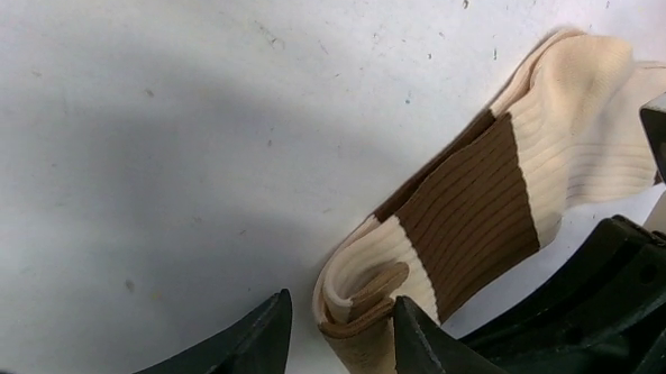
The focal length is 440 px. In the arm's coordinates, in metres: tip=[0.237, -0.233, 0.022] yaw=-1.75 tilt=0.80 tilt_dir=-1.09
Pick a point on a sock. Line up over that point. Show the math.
Sock: at (557, 142)
Spot straight below the gripper: (327, 294)
Offset right in the image ≈ 0.130 m
Offset up in the image ≈ 0.040 m
Image right, in the arm's axes = (cos(yaw), sin(yaw)) = (cos(-1.75), sin(-1.75)) = (-0.178, -0.984)
Image up, in the arm's axes = (-sin(yaw), cos(yaw)) = (0.984, -0.178)
Move = offset right × image right + offset up × image up = 0.130 × (-0.178, -0.984) + 0.040 × (0.984, -0.178) = (0.016, -0.135) m
Goal = tip + move = (0.237, -0.233) + (0.016, -0.135) = (0.253, -0.368) m
Distance to move = √(0.016² + (-0.135)²) = 0.136 m
Lined up to begin with (within 0.02 m)? 0.136 ≥ 0.02, so no
